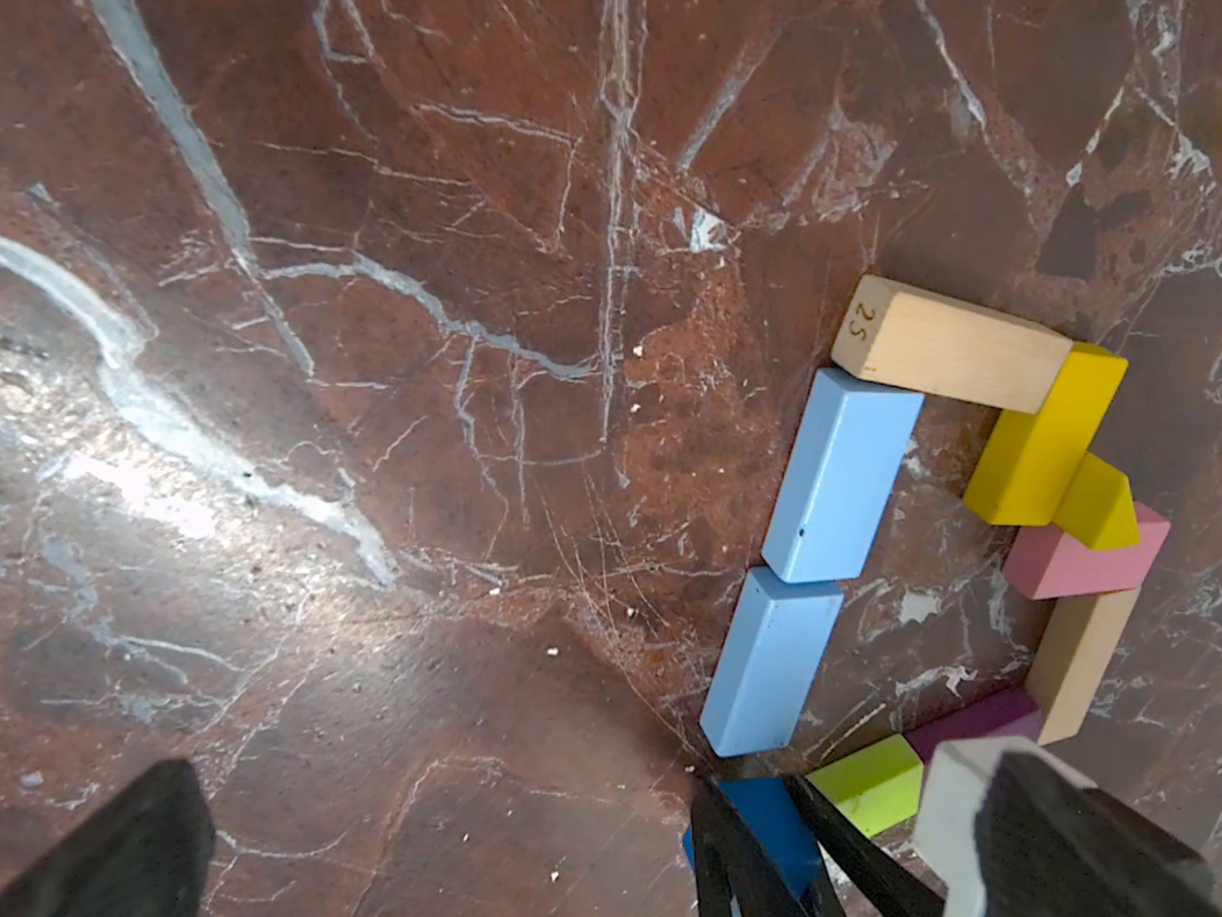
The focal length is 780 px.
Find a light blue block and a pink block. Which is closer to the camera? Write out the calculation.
Light blue block: at (859, 420), depth ≈ 21.9 cm
Pink block: at (1052, 565), depth ≈ 28.0 cm
Depths: 21.9 < 28.0
Closer to the camera: light blue block
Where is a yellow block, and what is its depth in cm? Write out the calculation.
Location: (1036, 443)
Edges: (999, 524), (1087, 344)
Size in the image = √((1087 - 999)² + (524 - 344)²) = 200 px
True size ≈ 6.2 cm
Distance = focal length · true size / size in the image = 780 · 6.2 / 200 = 24.2 cm
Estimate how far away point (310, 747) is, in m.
0.216
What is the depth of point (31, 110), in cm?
13.9
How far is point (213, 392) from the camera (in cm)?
16.9
